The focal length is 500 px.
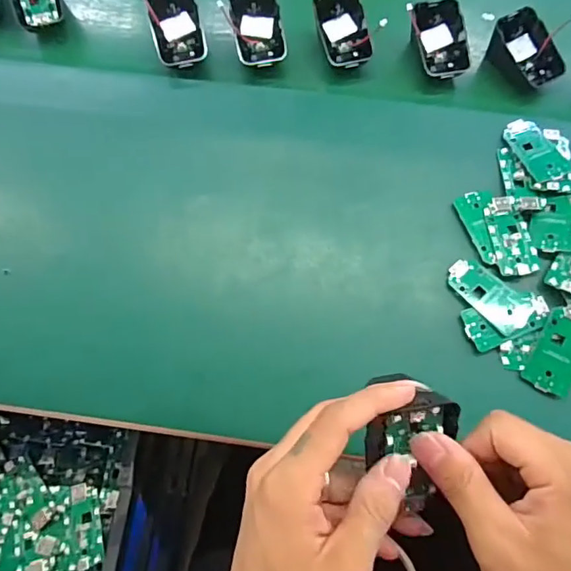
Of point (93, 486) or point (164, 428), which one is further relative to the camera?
point (93, 486)

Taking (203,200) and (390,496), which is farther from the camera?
(203,200)

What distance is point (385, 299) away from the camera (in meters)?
0.381

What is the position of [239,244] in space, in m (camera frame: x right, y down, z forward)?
(-0.035, -0.034, 0.400)

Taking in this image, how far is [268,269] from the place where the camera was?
0.392 m

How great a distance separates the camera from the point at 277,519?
22.7 centimetres

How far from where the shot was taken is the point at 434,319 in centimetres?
37.9

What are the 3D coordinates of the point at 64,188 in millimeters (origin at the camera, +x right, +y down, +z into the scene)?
(-180, -81, 417)

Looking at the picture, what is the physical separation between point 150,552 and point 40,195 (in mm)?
335

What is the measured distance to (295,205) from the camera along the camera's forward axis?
16.03 inches

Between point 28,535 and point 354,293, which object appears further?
point 28,535

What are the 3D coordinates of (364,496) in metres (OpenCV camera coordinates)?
(0.038, 0.099, 0.240)

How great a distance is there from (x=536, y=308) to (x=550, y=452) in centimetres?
16.6

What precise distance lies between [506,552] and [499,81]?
1.305 feet

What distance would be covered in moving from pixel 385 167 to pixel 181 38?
22.4 centimetres

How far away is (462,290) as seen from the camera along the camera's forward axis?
377mm

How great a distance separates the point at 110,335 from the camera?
384mm

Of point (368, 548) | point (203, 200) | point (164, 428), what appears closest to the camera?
point (368, 548)

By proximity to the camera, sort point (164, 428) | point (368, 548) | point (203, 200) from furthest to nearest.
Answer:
1. point (203, 200)
2. point (164, 428)
3. point (368, 548)

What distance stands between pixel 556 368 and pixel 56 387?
0.358 m

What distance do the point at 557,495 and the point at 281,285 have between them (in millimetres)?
225

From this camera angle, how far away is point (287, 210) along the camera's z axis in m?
0.406

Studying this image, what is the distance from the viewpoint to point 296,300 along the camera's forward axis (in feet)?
1.258
